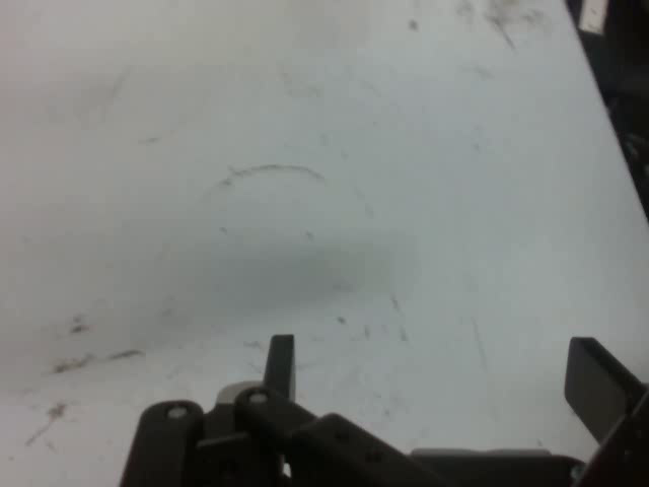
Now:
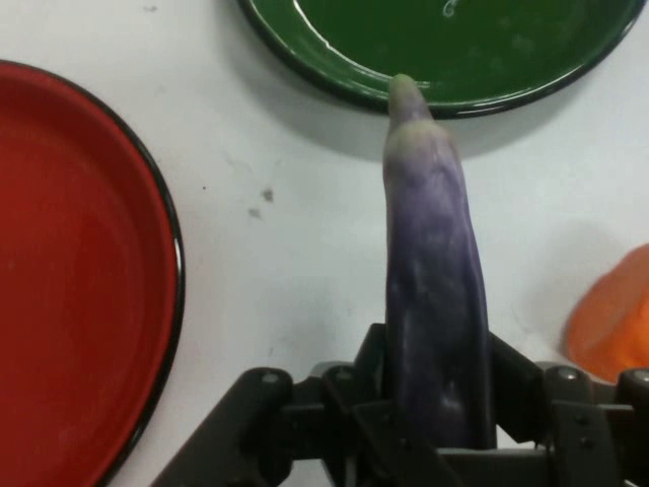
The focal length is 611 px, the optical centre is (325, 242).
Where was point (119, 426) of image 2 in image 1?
out of view
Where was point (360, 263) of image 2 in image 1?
out of view
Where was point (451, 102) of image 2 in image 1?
out of view
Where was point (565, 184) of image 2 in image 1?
out of view
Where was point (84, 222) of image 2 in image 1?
out of view
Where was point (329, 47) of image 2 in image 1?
out of view
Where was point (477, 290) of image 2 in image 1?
out of view
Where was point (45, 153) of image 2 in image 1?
out of view
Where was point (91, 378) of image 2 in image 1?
out of view
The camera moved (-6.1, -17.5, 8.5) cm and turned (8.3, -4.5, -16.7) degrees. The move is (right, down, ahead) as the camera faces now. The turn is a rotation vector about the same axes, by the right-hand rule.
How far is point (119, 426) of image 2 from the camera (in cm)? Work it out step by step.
In image 1: out of view, so can't triangulate
Depth by eye: about 26.1 cm
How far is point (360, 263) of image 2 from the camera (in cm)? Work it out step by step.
In image 1: out of view, so can't triangulate
Depth by eye: about 30.6 cm
